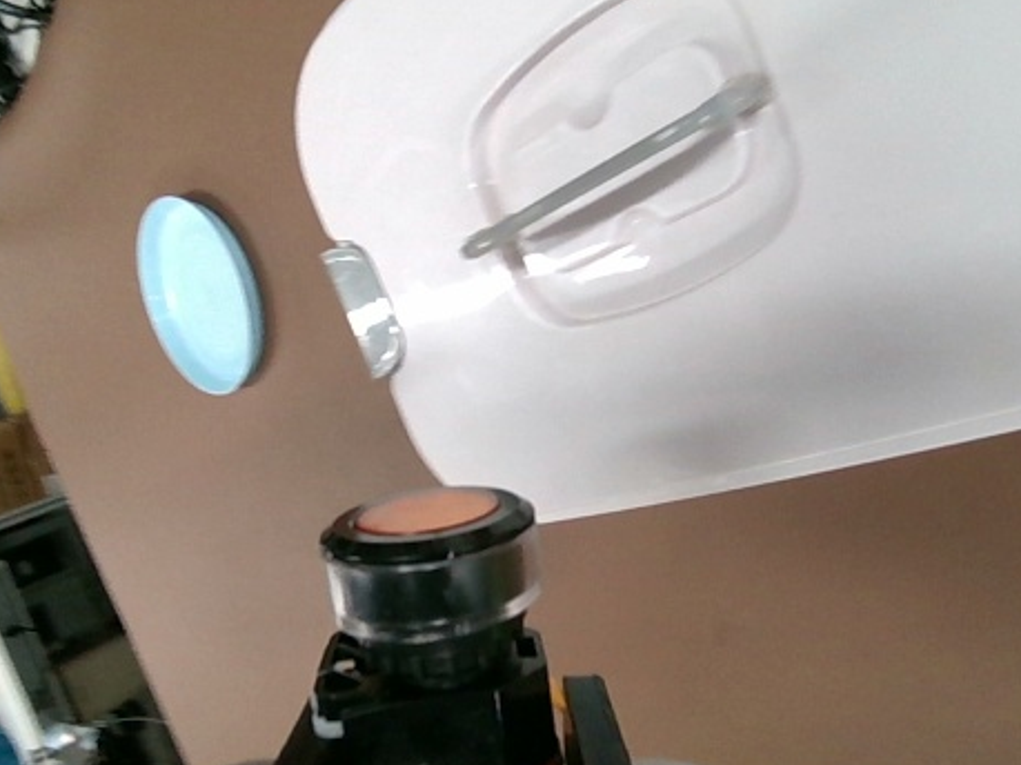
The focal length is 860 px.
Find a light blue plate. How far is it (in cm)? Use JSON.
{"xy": [194, 272], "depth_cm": 79.2}
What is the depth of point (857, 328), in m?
0.258
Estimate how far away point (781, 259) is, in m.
0.267
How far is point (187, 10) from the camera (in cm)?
69.4
